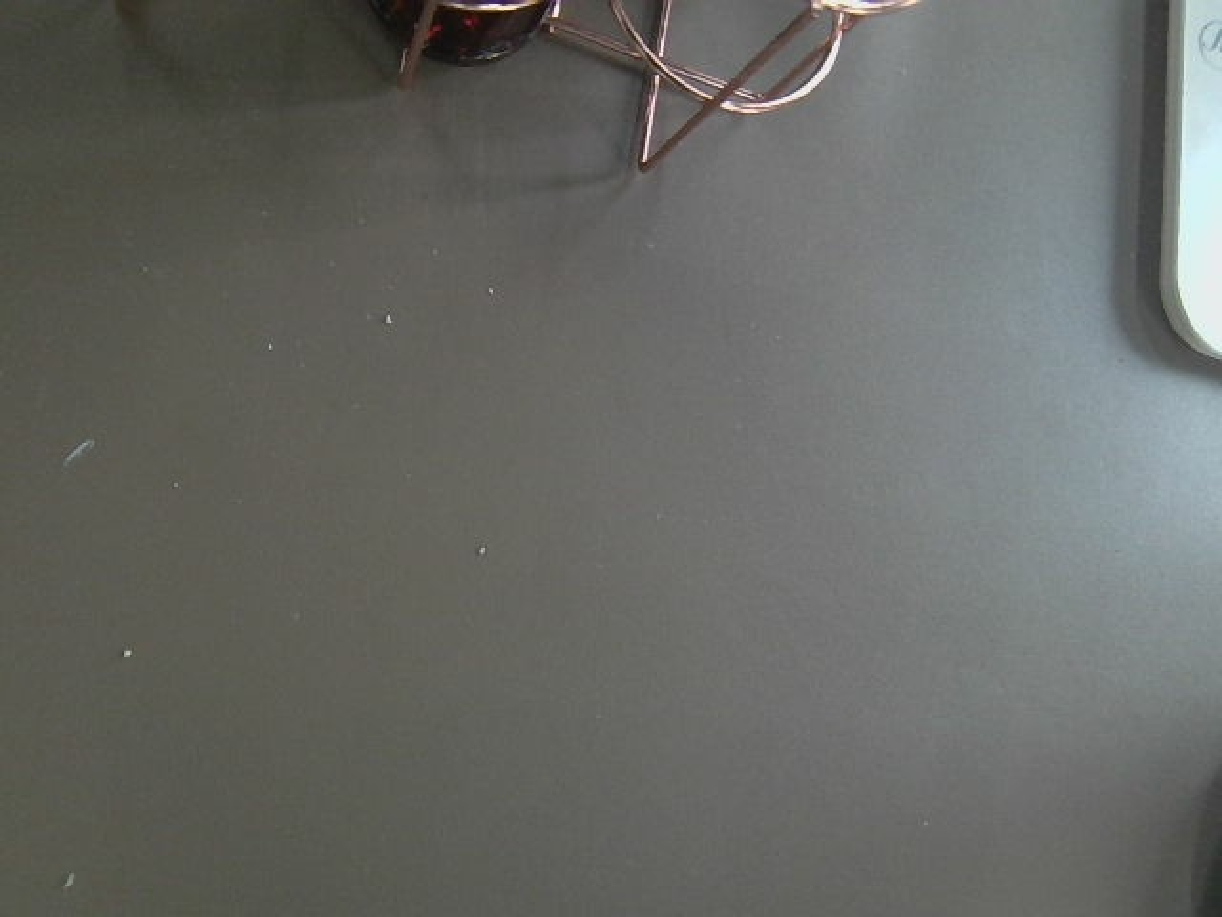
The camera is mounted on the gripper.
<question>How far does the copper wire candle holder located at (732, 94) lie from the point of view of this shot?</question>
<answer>26.6 cm</answer>
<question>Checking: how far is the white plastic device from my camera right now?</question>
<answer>42.7 cm</answer>
